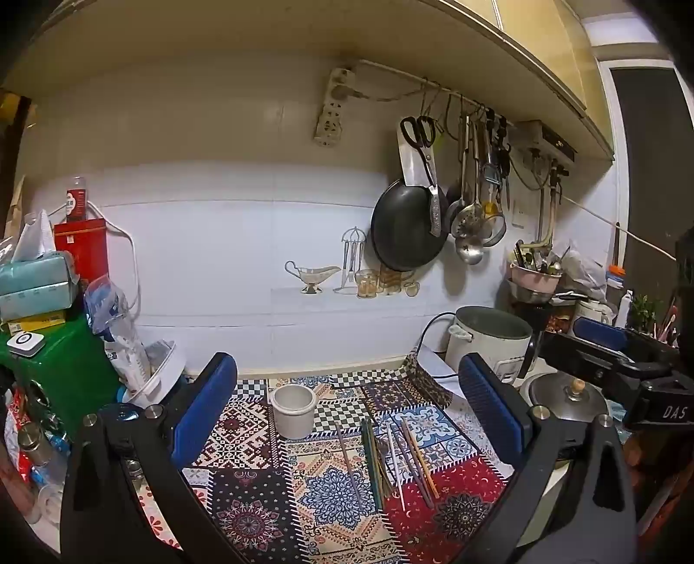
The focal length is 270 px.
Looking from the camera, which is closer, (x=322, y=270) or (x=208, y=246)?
(x=208, y=246)

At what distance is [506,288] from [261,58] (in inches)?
41.30

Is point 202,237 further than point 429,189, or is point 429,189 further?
point 429,189

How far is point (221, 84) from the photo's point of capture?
1.386ft

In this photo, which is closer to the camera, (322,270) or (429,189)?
(429,189)

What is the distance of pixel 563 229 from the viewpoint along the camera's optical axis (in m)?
0.866

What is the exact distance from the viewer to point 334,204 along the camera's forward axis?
58.7 cm

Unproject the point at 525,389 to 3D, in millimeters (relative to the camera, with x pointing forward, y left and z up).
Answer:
(440, -377, -234)

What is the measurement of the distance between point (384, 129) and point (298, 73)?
24.9 centimetres

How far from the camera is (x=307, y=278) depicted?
2.010 feet

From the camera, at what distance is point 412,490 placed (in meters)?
0.353

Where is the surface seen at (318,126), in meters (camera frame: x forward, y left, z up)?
(0.502, 0.062, 0.328)

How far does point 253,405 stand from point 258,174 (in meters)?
0.519

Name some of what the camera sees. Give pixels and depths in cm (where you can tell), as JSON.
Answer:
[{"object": "small white ceramic cup", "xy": [293, 409]}, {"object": "black pan", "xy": [405, 226], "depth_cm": 57.5}, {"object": "green box", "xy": [60, 360]}, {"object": "patterned cloth", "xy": [260, 499], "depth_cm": 31.0}]

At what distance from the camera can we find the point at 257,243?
55.5cm

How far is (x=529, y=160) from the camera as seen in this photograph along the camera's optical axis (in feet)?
2.354

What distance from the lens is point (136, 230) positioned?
447 millimetres

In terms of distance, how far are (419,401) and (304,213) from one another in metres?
0.538
